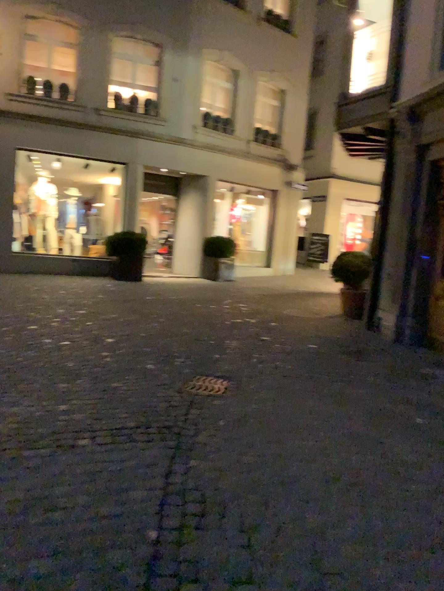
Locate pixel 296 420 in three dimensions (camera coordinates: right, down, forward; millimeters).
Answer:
(552, 968, 3617)

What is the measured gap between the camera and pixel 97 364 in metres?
4.59

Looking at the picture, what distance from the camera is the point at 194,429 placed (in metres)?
3.35

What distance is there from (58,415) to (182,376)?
4.72ft

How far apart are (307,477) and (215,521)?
2.28 feet

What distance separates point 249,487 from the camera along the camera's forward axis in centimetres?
261

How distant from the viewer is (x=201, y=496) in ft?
8.19

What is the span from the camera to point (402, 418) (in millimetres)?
3762

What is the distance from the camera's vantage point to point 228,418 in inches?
142

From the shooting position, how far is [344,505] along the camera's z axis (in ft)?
8.13

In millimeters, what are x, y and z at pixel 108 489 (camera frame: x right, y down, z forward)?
(-568, 1013, 2477)

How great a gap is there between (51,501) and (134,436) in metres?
0.87

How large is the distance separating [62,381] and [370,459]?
2.44 m

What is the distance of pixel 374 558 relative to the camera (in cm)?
207

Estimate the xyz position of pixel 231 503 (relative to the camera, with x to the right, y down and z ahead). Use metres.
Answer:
(0.05, 1.07, 2.44)

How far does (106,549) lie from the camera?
6.64 ft
